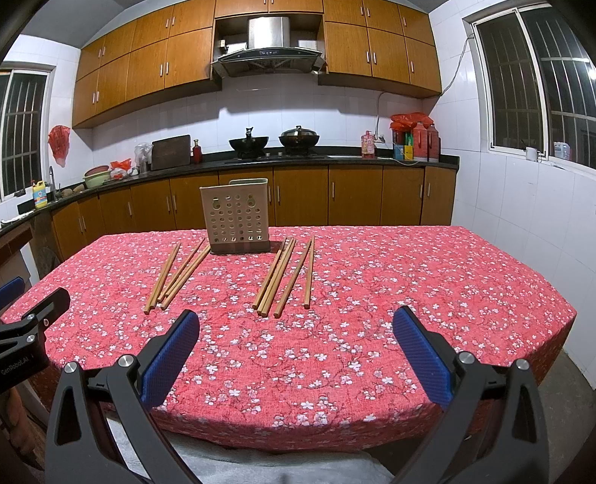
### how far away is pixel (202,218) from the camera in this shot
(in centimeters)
Somewhere near 162.4 centimeters.

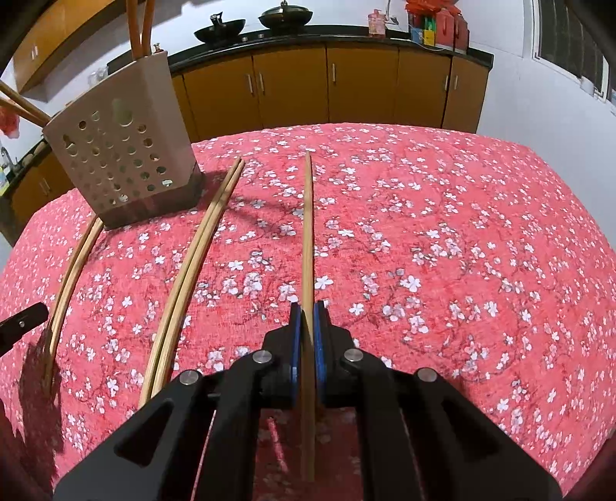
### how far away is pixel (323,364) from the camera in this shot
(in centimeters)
Somewhere near 7.2 centimeters.

